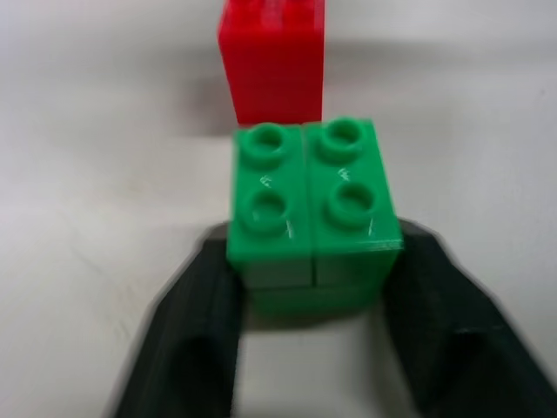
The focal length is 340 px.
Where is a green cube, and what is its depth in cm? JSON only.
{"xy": [270, 237], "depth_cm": 6.9}
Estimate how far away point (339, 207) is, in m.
0.069
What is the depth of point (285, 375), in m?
0.085
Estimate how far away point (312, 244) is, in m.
0.068
